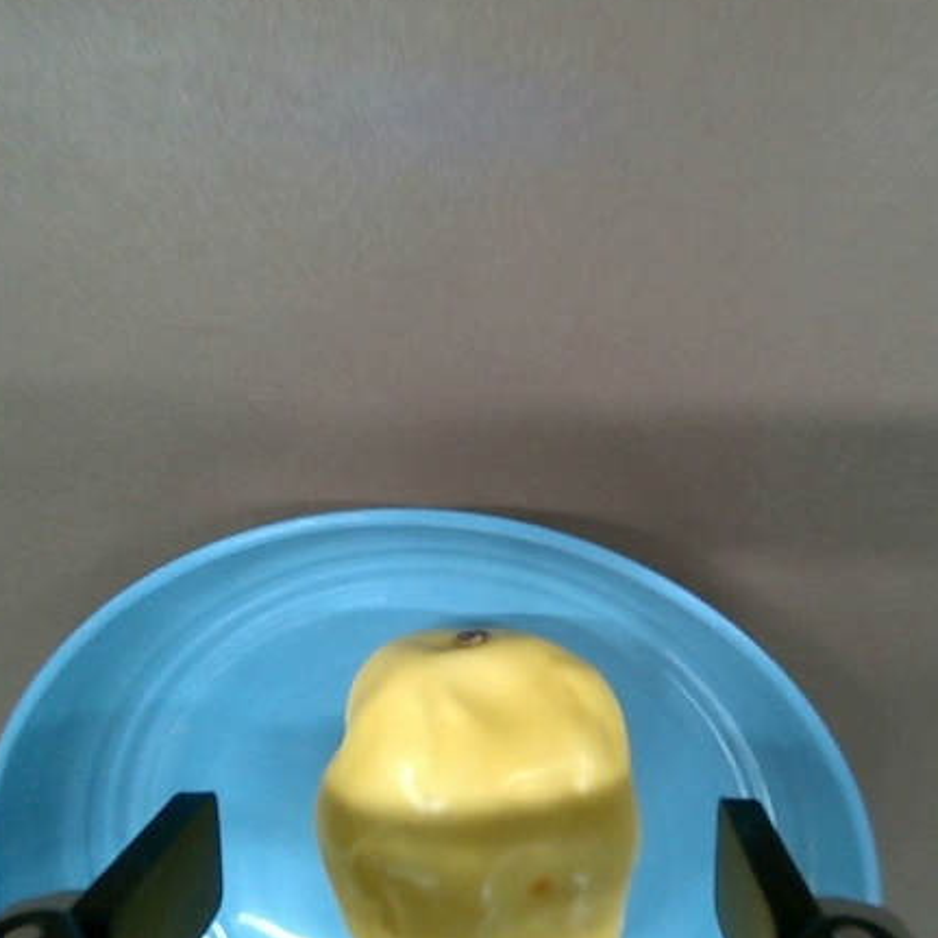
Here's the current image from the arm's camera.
fingertips → the potato = 0.020 m
